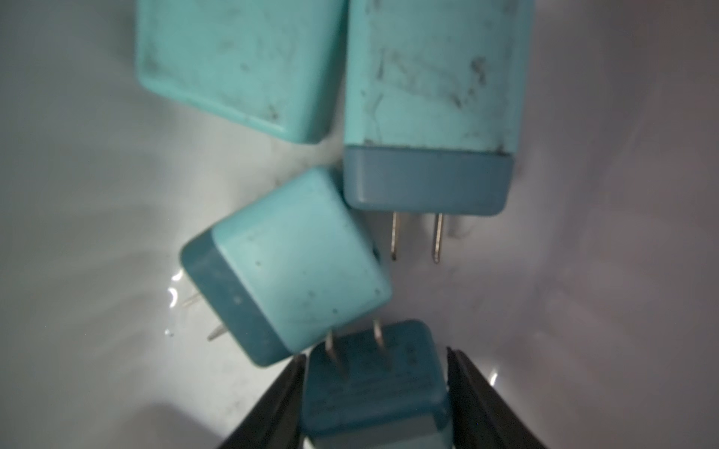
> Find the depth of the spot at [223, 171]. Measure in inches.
3.2 inches.
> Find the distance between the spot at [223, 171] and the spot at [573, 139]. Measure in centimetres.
11.7 centimetres.
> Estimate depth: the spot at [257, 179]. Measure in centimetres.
8.4 centimetres.
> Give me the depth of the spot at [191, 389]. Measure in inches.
4.3 inches.
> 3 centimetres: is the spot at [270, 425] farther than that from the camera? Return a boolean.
True
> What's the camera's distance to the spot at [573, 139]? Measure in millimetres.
85 millimetres.
